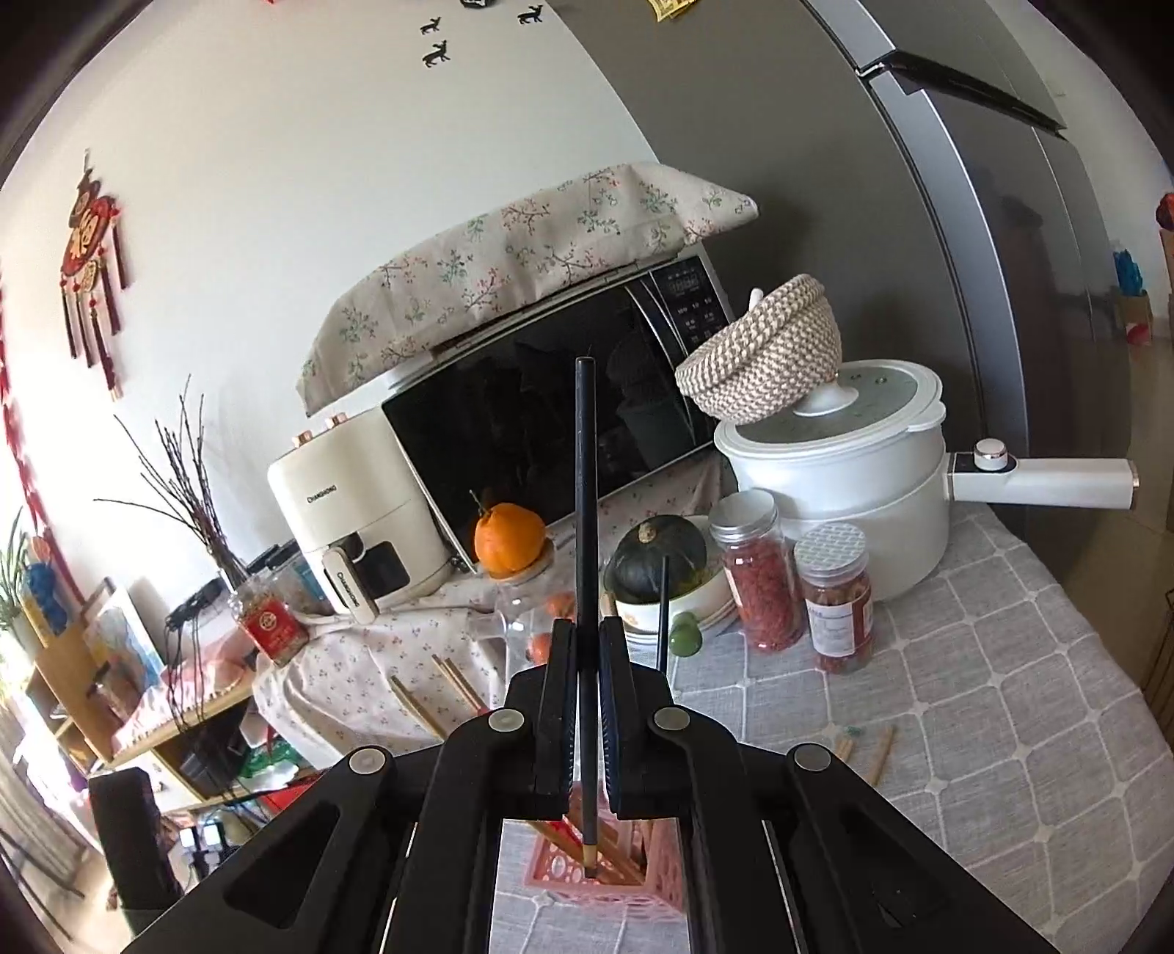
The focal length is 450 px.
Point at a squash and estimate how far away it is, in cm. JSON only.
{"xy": [633, 571], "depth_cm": 45.4}
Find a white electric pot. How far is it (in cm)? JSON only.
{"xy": [858, 452], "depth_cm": 29.2}
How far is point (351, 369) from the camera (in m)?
0.430
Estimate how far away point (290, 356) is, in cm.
72.1
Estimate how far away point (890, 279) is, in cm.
41.4
